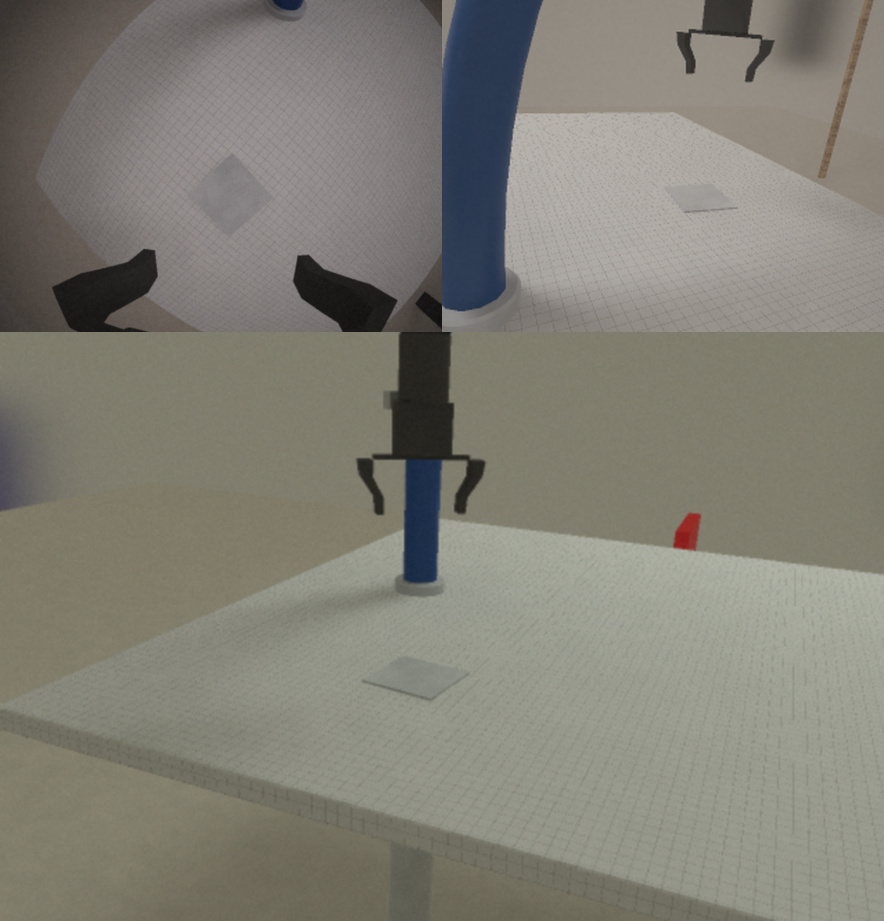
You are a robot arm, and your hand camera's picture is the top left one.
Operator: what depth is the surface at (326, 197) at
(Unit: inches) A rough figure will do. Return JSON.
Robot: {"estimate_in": 13}
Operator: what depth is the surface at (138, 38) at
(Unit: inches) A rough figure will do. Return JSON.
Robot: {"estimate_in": 13}
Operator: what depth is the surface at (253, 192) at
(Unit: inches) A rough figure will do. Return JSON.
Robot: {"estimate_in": 13}
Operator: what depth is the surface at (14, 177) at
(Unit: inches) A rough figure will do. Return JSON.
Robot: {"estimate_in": 49}
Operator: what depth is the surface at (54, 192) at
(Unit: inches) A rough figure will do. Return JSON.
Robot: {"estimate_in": 14}
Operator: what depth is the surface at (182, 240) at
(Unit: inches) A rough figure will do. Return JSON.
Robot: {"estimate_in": 13}
